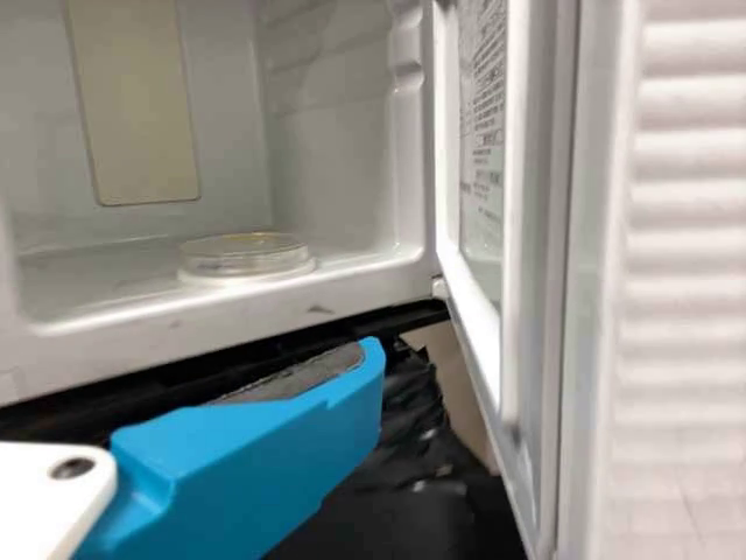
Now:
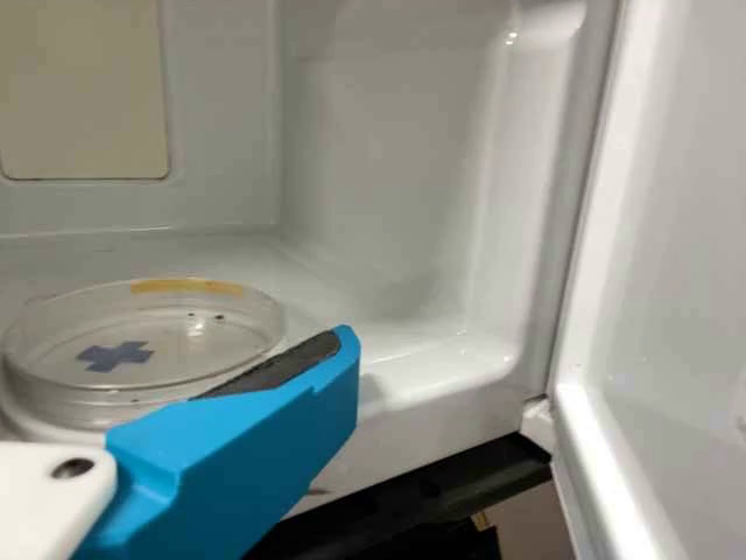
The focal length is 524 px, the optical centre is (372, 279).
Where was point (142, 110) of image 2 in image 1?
[181, 156]
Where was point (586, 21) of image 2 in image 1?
[424, 80]
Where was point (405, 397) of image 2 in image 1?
[367, 268]
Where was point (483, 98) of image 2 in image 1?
[387, 121]
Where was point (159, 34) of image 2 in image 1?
[188, 108]
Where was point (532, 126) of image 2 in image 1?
[411, 131]
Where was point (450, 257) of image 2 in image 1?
[383, 208]
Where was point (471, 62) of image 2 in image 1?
[378, 104]
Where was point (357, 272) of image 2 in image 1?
[332, 235]
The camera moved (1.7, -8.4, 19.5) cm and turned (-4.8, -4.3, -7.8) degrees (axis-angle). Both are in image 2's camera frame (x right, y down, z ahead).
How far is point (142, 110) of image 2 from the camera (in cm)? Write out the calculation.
Same point in image 1: (181, 156)
Lens distortion: small
Corrected for the turn = (181, 156) rotated by (4.8, 4.3, 7.8) degrees = (241, 90)
Disparity in x = 241 − 142 = 99 px
Pixels from centre = 241 − 372 = -131 px
Depth = (focal length × move right − pixels from centre × move ahead) ÷ disparity = (524 × 1.7 − (-131) × 19.5) ÷ 99 = (890.8 − (-2554.5)) ÷ 99 = 3445.3 ÷ 99 = 34.8 cm
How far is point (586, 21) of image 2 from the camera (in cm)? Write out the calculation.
Same point in image 1: (424, 80)
Lens distortion: small
Corrected for the turn = (424, 80) rotated by (4.8, 4.3, 7.8) degrees = (498, 37)
Disparity in x = 498 − 586 = -88 px
Pixels from centre = 498 − 372 = 126 px
Depth = (focal length × move right − pixels from centre × move ahead) ÷ disparity = (524 × 1.7 − 126 × 19.5) ÷ (-88) = (890.8 − 2457) ÷ (-88) = -1566.2 ÷ (-88) = 17.8 cm
